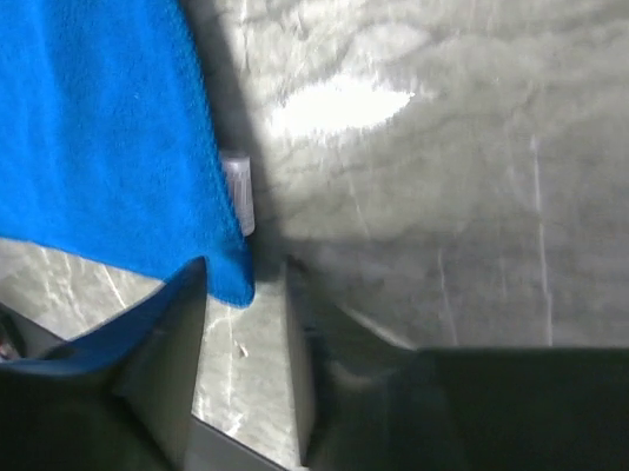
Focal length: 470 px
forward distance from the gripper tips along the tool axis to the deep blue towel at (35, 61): 73 mm.
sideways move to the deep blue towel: Left: 80 mm.
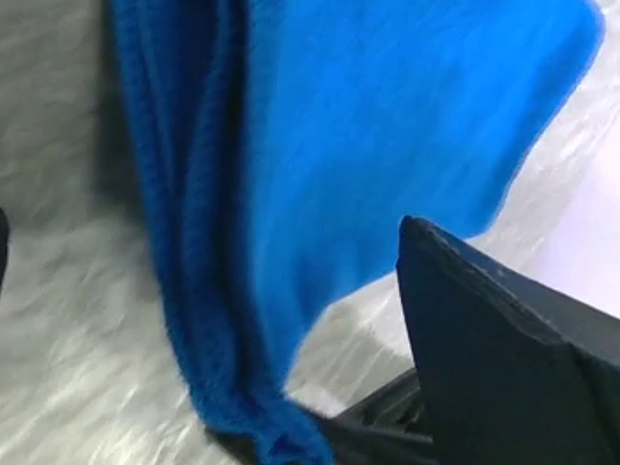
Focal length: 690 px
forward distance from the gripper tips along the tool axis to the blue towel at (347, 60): 66 mm.
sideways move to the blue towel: Right: 40 mm.
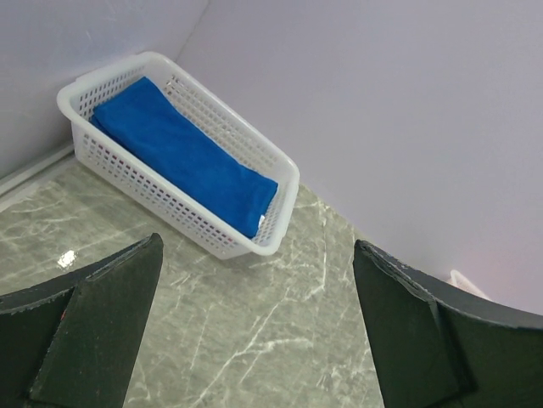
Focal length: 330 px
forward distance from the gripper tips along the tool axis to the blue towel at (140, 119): 352 mm.
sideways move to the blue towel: Left: 203 mm.
